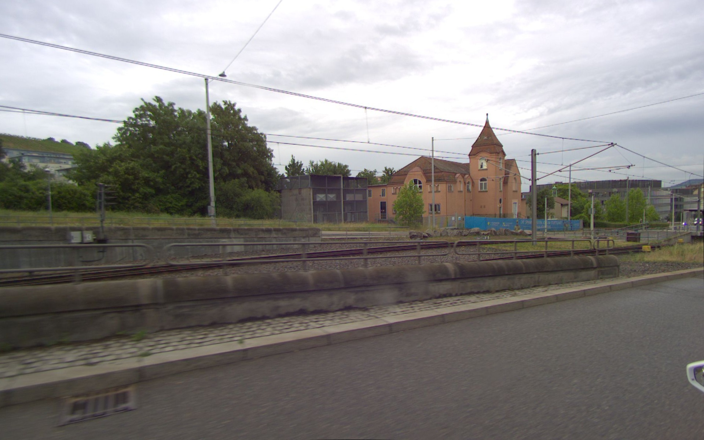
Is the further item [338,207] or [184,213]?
[338,207]

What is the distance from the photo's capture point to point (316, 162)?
63.6 meters

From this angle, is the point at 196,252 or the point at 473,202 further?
the point at 473,202

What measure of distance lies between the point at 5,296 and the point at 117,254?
7.55 metres

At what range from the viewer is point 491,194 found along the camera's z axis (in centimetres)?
6465

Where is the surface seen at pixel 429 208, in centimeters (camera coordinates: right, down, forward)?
(1242, -218, 5950)

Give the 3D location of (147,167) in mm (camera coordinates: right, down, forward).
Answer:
(-22675, -5803, 39492)

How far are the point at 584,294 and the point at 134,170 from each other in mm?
42112

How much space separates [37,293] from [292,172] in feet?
166

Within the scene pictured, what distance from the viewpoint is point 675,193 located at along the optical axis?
4797cm

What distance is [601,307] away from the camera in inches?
254

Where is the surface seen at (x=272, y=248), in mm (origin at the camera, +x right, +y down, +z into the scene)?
(-4868, 1491, 21383)

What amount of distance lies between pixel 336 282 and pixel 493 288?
11.8 ft

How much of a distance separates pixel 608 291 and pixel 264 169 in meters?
51.3

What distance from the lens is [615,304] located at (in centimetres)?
676

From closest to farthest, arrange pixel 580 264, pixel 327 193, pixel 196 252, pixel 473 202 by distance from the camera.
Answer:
pixel 580 264, pixel 196 252, pixel 327 193, pixel 473 202

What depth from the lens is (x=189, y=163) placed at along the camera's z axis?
41240 mm

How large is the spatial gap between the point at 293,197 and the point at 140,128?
2039 cm

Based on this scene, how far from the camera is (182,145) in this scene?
41.1 metres

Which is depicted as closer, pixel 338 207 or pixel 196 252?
pixel 196 252

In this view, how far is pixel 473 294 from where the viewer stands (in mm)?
6624

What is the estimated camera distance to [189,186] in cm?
4174

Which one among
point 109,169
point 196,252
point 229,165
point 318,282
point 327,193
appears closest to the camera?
point 318,282
